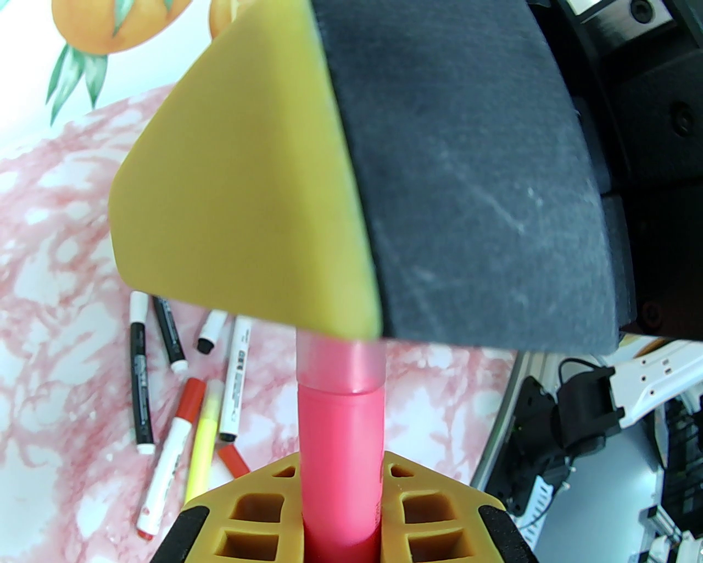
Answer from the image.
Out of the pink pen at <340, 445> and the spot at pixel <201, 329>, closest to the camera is the pink pen at <340, 445>.
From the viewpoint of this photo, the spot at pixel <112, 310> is 0.288 m away.
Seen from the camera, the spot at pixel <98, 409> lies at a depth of 0.236 m.
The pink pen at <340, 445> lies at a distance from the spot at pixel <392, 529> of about 0.022 m.
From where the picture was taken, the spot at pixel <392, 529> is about 0.057 m away.
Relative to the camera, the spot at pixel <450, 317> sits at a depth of 0.032 m.
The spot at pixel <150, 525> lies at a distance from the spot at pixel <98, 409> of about 0.103 m.
